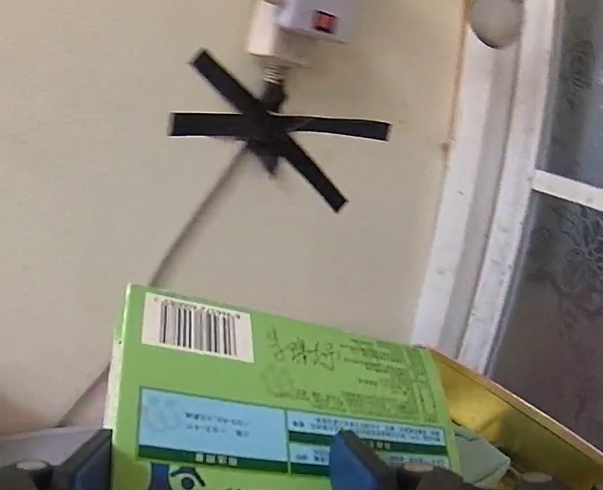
### Compare the depth of point x=389, y=145 and point x=74, y=188. Which is farther?
point x=389, y=145

### Quick one: point x=492, y=103 or point x=532, y=418, which is farther out from the camera?
point x=492, y=103

### How far away from the viewer does point x=557, y=93 sit?
about 54.7 centimeters

### How much distance separates the camera from point x=40, y=215?
about 35.7 centimeters

### distance point x=374, y=52 and point x=389, y=145
about 9.6 centimeters

### How much distance separates the camera from point x=374, y=52?
about 50.8 centimeters

